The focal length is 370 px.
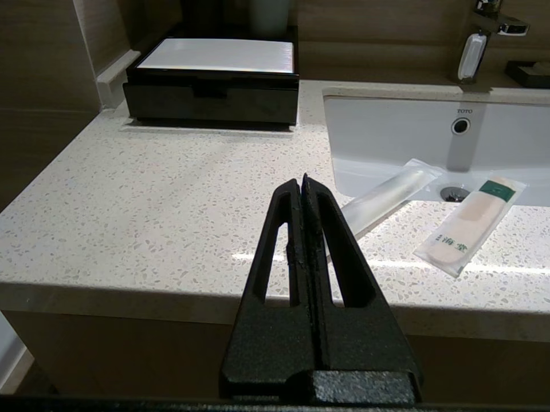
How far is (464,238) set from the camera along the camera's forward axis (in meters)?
0.328

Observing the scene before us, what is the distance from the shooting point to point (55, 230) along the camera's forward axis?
0.325m

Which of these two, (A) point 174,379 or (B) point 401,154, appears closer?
(A) point 174,379

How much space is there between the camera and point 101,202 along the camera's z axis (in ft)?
1.170

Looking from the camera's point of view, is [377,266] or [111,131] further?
[111,131]

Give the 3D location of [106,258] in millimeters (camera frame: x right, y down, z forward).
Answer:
(-137, 43, 301)

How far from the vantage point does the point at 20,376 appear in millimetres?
473

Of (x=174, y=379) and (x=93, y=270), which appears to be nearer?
(x=93, y=270)

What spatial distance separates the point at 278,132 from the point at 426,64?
0.367 m

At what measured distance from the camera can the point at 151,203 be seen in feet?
1.175

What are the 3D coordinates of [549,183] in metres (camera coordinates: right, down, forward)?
(0.445, -0.036, 0.609)

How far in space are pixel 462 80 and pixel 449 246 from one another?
43.7 cm

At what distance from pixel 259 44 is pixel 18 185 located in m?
0.457

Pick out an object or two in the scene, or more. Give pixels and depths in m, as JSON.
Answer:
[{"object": "sleeve", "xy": [389, 194], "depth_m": 0.364}]

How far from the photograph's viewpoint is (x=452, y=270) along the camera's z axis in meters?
0.297

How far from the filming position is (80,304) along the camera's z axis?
0.291 meters

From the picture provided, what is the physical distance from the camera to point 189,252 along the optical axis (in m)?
0.307

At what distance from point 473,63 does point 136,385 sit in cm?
67.3
